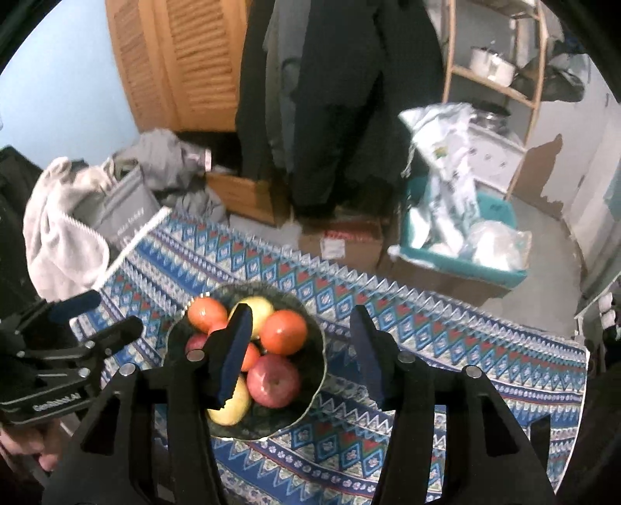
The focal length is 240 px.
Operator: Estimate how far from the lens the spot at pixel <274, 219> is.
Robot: 36.9 inches
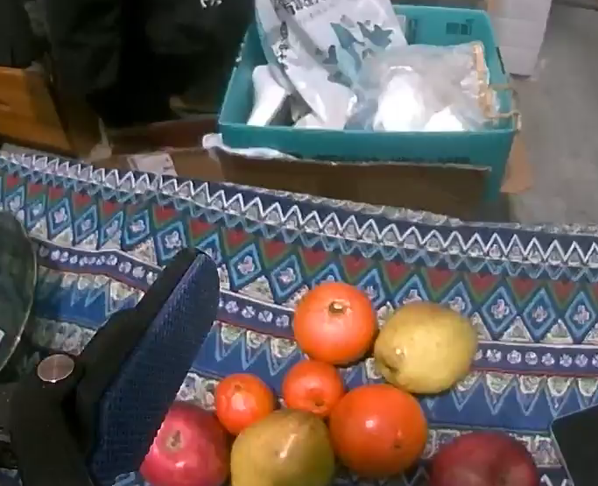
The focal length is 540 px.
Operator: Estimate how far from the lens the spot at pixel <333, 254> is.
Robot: 18.5 inches
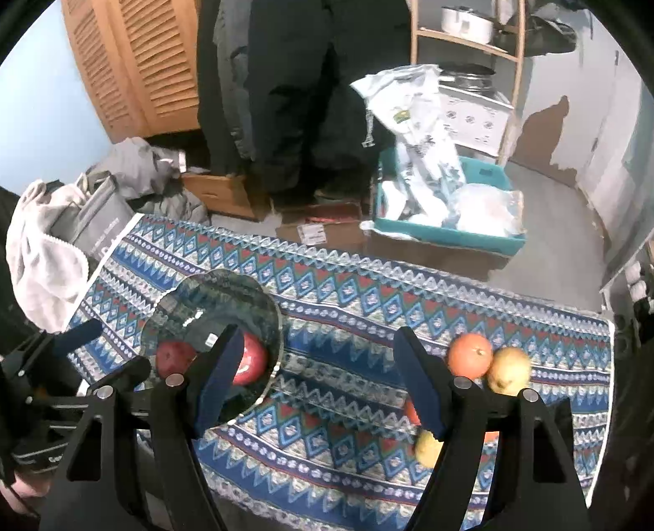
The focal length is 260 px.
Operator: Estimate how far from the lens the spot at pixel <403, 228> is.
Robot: 19.3 inches
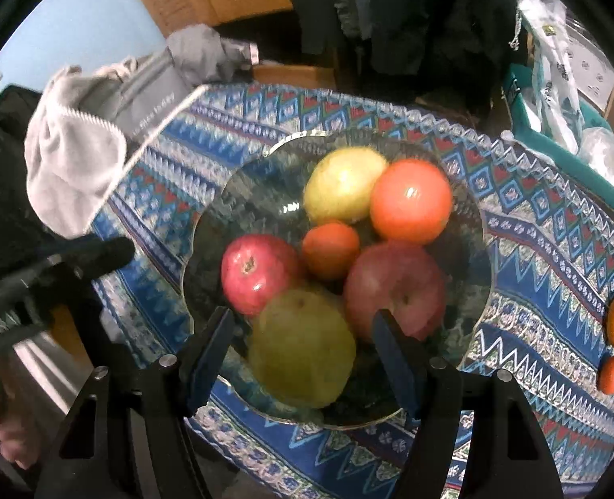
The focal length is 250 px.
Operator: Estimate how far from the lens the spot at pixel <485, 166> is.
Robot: 7.9 inches
